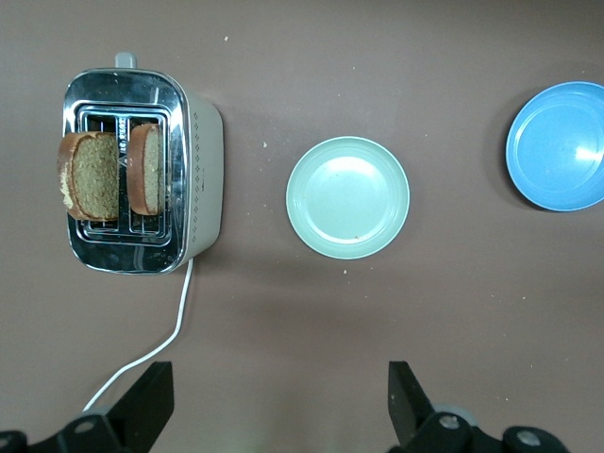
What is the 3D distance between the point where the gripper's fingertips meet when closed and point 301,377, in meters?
0.541

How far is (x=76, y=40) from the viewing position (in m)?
0.590

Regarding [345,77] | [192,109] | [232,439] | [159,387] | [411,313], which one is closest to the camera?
[159,387]

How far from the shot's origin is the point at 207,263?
63.8cm

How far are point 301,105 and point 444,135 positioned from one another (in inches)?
9.38

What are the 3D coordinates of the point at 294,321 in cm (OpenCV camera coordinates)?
(-1.8, 16.1, 64.8)

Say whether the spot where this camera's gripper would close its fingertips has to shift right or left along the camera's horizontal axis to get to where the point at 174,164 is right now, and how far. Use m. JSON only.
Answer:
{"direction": "left", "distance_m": 0.146}

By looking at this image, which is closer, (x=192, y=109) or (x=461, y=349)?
(x=192, y=109)

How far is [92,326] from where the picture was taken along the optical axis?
0.663 m

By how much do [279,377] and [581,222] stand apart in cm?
58.5

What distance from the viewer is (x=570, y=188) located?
0.592 meters

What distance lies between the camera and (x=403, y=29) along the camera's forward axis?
1.873 ft

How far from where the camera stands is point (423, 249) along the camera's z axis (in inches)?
24.48

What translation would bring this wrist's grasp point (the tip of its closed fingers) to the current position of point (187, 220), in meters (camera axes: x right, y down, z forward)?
(-0.135, -0.075, 0.288)

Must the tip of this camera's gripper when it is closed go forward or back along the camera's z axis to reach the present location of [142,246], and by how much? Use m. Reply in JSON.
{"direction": "forward", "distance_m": 0.287}

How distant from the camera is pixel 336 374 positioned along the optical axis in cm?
66.1

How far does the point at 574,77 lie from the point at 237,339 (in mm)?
704

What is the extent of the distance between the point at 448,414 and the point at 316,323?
55.3 cm

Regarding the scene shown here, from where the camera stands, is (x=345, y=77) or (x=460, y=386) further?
(x=460, y=386)

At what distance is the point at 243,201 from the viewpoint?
0.620 metres

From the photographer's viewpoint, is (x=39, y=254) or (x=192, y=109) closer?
(x=192, y=109)

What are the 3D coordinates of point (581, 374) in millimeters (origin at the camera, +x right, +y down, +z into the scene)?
(492, 256, 645)

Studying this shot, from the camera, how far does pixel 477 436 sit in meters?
0.101

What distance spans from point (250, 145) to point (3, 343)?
590 millimetres

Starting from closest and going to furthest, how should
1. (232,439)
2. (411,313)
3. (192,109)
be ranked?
1. (192,109)
2. (411,313)
3. (232,439)

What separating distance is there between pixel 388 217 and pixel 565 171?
11.66 inches

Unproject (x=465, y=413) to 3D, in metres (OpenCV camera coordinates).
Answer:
(0.294, 0.336, 0.664)
